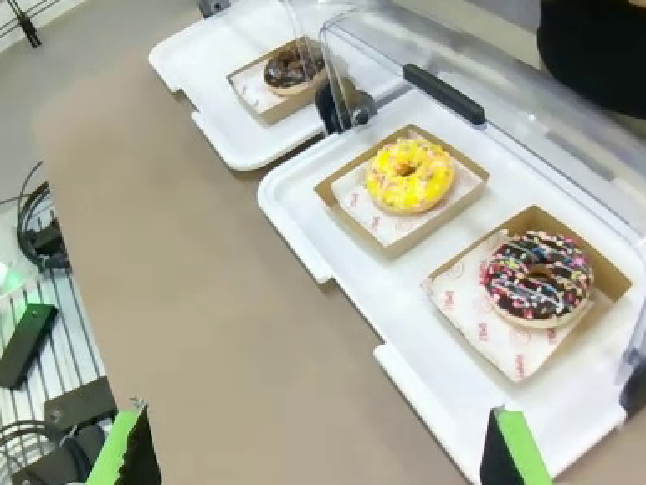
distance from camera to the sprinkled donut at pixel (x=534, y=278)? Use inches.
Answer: 19.6 in.
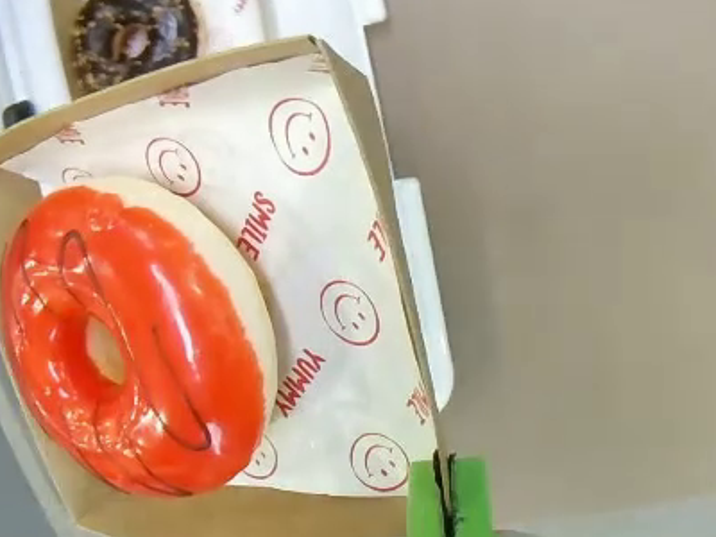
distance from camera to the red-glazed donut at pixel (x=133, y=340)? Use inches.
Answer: 5.7 in.
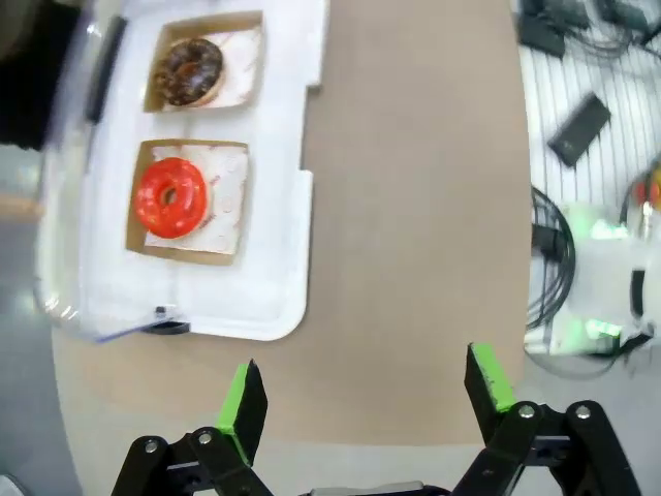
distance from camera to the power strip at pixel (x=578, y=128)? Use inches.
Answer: 19.3 in.
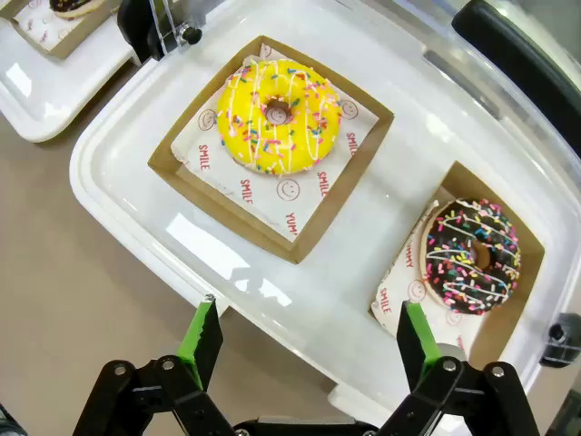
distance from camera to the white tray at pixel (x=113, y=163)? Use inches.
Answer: 9.1 in.
